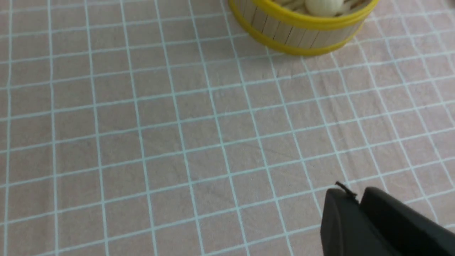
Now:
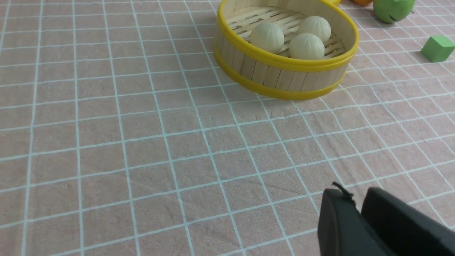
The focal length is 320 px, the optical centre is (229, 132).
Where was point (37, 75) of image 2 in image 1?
[48, 22]
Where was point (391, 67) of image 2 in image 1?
[415, 16]
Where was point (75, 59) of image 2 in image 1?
[85, 2]
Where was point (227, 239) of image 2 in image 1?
[224, 198]
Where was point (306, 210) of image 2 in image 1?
[297, 174]
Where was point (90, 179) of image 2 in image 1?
[107, 137]
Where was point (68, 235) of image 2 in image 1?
[91, 188]
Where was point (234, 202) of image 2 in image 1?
[234, 164]
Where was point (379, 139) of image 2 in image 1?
[381, 104]
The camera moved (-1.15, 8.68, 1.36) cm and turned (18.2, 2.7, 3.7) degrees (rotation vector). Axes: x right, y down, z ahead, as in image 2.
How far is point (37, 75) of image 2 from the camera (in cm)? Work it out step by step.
Match in image 1: (48, 22)
Lens distortion: small
With the camera's turn undone = (48, 22) rotated by (-18.2, -2.7, -3.7) degrees = (34, 138)
Disparity in y = 138 - 75 = 63 px
Pixels from centre = 138 - 132 = 6 px
Depth = (focal length * move down - pixels from centre * move ahead) / disparity = (320 * 8.68 - 6 * 1.36) / 63 = (2777.6 - 8.16) / 63 = 2769.44 / 63 = 44.0 cm
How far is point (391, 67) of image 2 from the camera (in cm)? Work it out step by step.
Match in image 1: (415, 16)
Lens distortion: small
With the camera's turn undone = (415, 16) rotated by (-18.2, -2.7, -3.7) degrees = (380, 114)
Disparity in y = 114 - 67 = 47 px
Pixels from centre = 114 - 132 = -18 px
Depth = (focal length * move down - pixels from centre * move ahead) / disparity = (320 * 8.68 - (-18) * 1.36) / 47 = (2777.6 - (-24.48)) / 47 = 2802.08 / 47 = 59.6 cm
